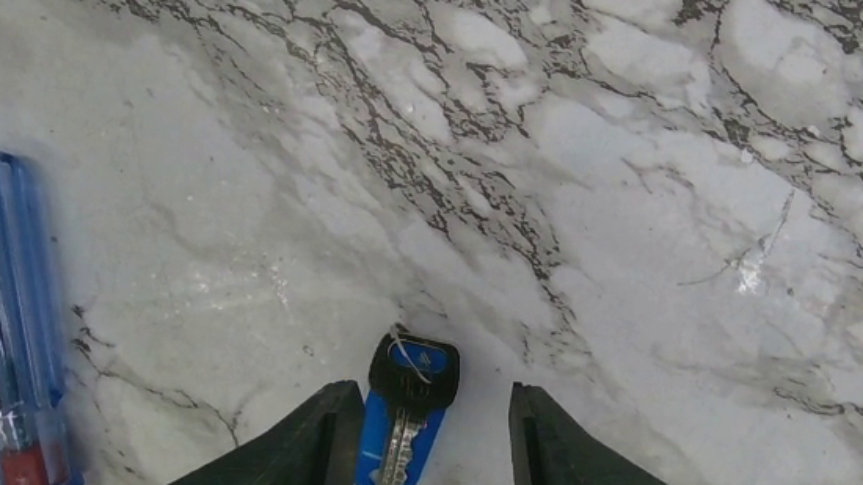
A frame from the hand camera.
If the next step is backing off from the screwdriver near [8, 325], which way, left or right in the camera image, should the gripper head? right
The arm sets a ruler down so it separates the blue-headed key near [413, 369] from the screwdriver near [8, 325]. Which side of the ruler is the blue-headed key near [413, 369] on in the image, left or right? right
